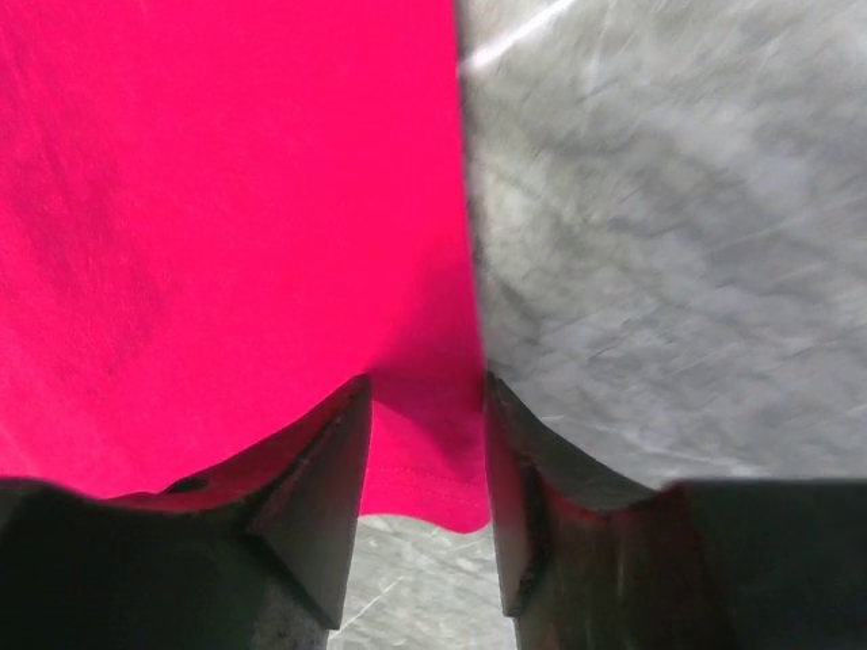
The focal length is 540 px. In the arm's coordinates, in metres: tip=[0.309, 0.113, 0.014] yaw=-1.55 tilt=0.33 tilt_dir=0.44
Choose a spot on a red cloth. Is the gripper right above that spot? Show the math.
Red cloth: at (233, 224)
Going straight down, the gripper lands at: (425, 387)
Gap right in the image: about -0.045 m
Gap up in the image: about 0.048 m
Image right, in the arm's axes = (cos(yaw), sin(yaw)) = (cos(-1.55), sin(-1.55)) = (0.021, -1.000)
Image up, in the arm's axes = (-sin(yaw), cos(yaw)) = (1.000, 0.021)
Move = gap right * image right + gap up * image up = -0.045 * (0.021, -1.000) + 0.048 * (1.000, 0.021) = (0.047, 0.046) m
Goal = tip + move = (0.309, 0.113) + (0.047, 0.046) = (0.356, 0.159) m
Distance to move = sqrt(0.047^2 + 0.046^2) = 0.066 m
Lined up (within 0.02 m)? 0.066 >= 0.02, so no
